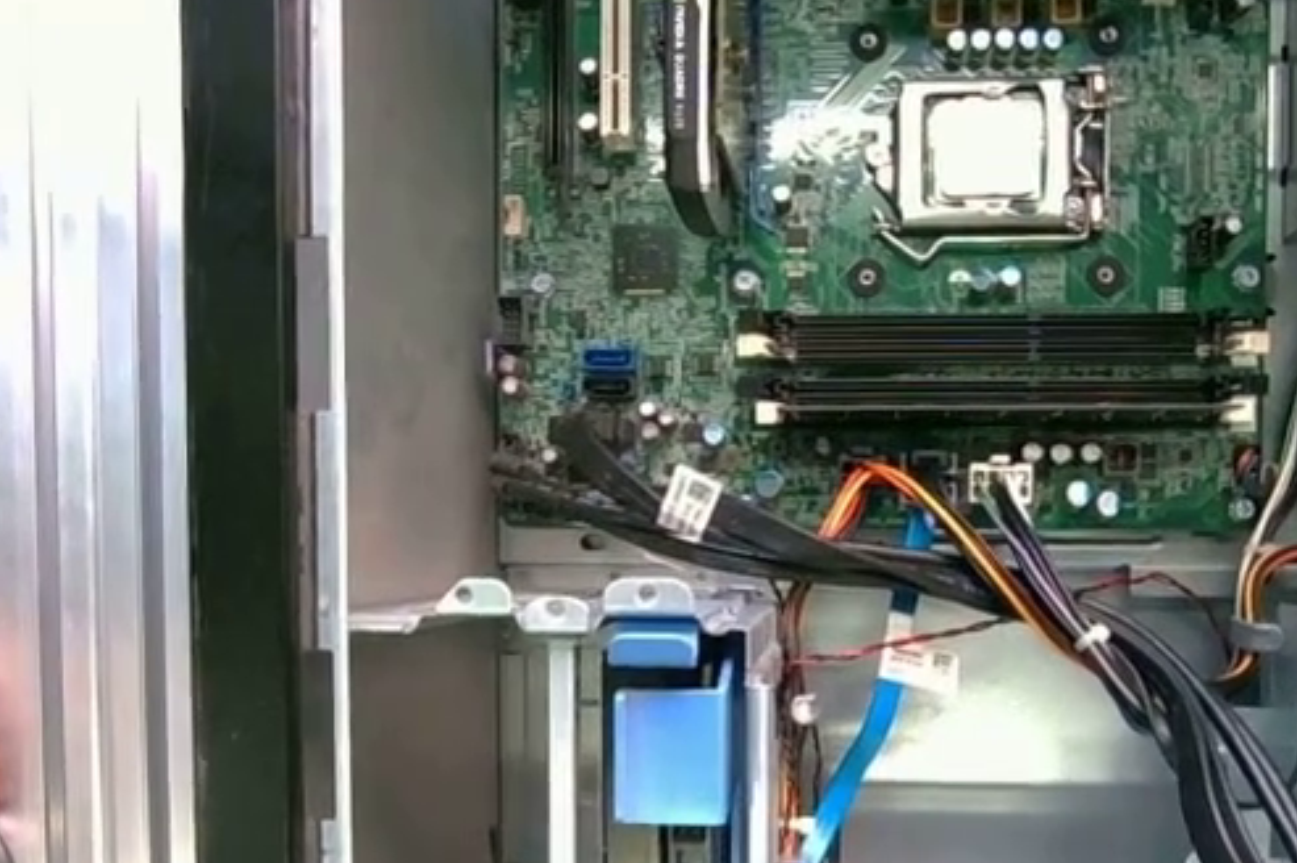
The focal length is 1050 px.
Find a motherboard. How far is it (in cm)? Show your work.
Position in the image: (914, 203)
Edges: (501, 236), (1264, 236)
Apparent span = 1264 - 501 = 763 px
Physical span ≈ 24.0 cm
Distance = focal length × physical span / apparent span = 1050 × 24.0 / 763 = 33.0 cm
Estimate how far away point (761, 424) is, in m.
0.33
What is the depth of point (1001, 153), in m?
0.32
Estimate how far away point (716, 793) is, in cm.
20.1
